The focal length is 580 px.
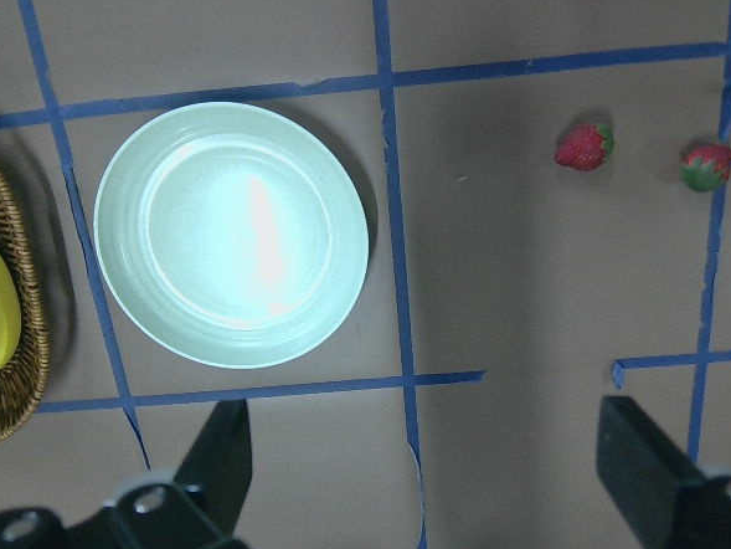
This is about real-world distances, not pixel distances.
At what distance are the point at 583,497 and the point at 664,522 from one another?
45.4 cm

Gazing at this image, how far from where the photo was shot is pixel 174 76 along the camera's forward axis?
406 millimetres

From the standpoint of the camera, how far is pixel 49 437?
0.510 meters

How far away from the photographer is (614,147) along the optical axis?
412 millimetres

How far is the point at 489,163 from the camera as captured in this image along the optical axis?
0.419 meters

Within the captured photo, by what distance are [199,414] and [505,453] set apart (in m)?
0.265

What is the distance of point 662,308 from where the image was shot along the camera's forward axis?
0.453 metres

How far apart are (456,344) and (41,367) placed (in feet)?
1.045

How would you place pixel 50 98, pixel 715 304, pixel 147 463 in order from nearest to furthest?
pixel 50 98, pixel 715 304, pixel 147 463

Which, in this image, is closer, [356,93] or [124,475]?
[356,93]

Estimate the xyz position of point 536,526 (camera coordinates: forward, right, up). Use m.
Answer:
(0.525, 0.156, -0.229)

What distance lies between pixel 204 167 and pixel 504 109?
21.8 centimetres

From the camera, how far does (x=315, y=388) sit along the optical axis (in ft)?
1.592

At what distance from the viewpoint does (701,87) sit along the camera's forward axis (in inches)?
15.62

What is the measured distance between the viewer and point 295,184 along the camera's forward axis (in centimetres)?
42.1

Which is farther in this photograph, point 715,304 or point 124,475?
point 124,475

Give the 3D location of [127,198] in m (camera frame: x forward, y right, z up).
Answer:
(0.423, -0.172, 0.055)

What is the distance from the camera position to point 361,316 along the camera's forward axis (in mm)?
462

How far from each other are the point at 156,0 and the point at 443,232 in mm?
254

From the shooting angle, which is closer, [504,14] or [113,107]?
[504,14]

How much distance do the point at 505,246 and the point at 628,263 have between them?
97 mm

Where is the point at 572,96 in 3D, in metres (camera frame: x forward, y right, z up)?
(0.402, 0.145, 0.125)

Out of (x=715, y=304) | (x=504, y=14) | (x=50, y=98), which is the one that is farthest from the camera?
(x=715, y=304)
